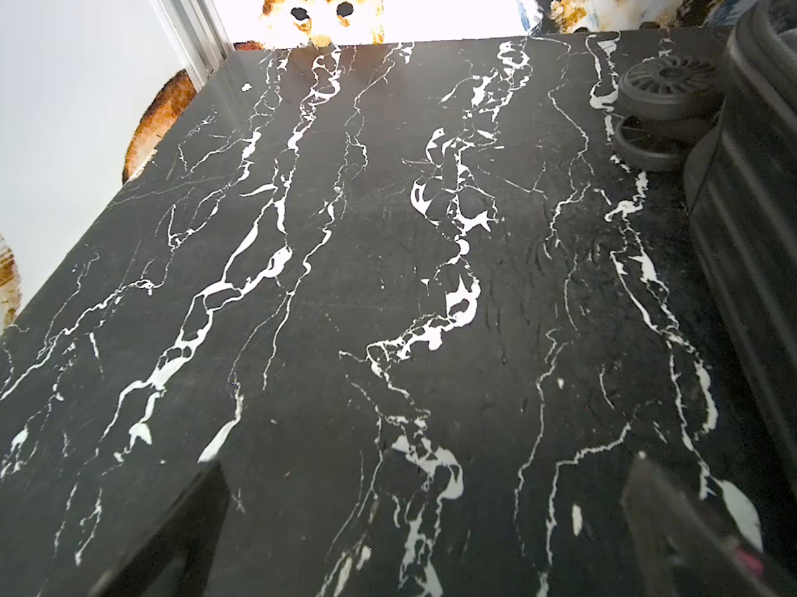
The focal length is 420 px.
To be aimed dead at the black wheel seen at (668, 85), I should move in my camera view up.
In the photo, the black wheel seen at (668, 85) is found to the right of the gripper.
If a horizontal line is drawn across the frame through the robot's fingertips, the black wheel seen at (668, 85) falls above it.
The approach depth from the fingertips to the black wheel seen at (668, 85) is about 0.169 metres.
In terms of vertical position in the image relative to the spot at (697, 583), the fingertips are further up.
